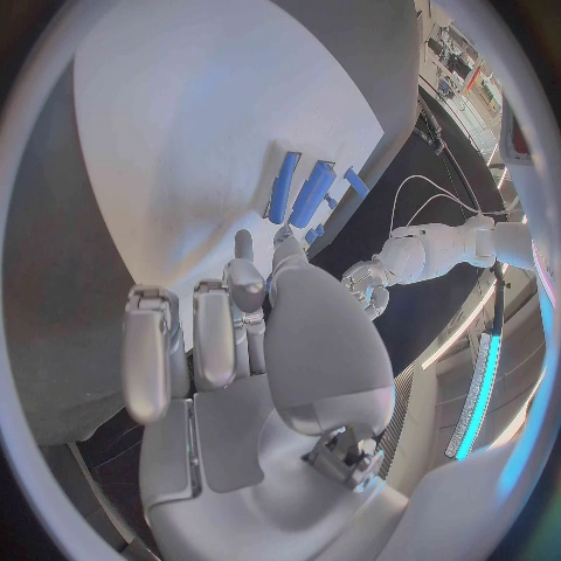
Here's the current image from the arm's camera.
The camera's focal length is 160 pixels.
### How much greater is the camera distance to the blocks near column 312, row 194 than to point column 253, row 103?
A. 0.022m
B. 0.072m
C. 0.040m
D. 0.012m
B

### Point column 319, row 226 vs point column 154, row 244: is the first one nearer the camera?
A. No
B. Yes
A

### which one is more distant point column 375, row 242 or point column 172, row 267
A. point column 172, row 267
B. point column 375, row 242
B

